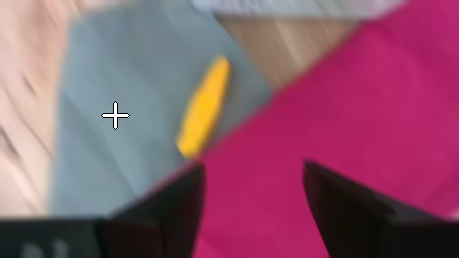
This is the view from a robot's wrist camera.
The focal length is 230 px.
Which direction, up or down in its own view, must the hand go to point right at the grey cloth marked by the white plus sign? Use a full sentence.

To point right at the grey cloth marked by the white plus sign, the image-frame shift for the gripper is up.

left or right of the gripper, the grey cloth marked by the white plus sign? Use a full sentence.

Relative to my fingers, the grey cloth marked by the white plus sign is on my left.

